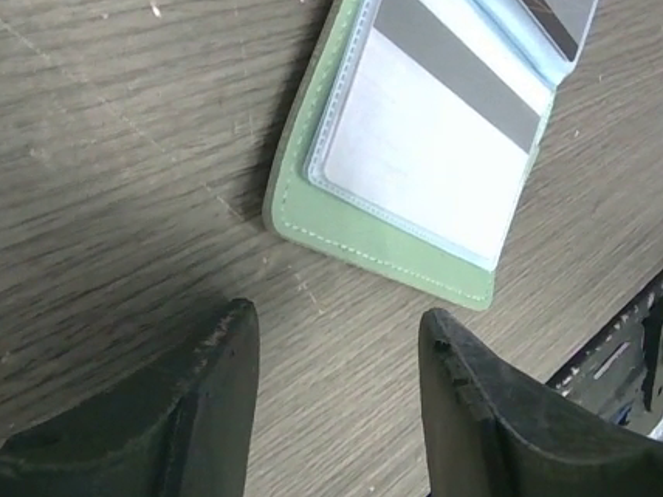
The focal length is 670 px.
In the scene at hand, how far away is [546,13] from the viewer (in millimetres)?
189

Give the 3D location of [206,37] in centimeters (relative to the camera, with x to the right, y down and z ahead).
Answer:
(-2.4, -4.0, 12.7)

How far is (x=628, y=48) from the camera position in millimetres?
258

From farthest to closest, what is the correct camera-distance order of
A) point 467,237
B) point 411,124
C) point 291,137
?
point 467,237 > point 411,124 > point 291,137

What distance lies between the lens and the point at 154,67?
121 mm

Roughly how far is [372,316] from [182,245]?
0.069 metres

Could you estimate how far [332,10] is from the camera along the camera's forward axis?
0.143 meters

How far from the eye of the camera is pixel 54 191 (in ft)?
0.375

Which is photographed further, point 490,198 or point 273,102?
point 490,198

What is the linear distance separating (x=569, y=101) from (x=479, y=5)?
81 millimetres

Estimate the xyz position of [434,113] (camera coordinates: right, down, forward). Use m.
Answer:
(0.026, -0.034, 0.169)

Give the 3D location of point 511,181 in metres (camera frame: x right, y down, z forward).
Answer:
(0.055, -0.020, 0.203)

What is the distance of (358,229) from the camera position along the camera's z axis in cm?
15.9

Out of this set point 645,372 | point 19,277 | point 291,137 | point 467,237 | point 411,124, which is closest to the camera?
point 19,277

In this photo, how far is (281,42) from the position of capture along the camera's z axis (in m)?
0.139

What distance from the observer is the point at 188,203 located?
0.439 feet

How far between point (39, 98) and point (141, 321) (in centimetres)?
4.7

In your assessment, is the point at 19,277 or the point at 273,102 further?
the point at 273,102

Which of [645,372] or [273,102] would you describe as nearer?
[273,102]

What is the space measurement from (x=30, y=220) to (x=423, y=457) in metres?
0.159

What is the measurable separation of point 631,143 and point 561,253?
6.4cm

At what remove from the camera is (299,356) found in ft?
0.556

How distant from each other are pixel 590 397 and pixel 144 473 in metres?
0.306
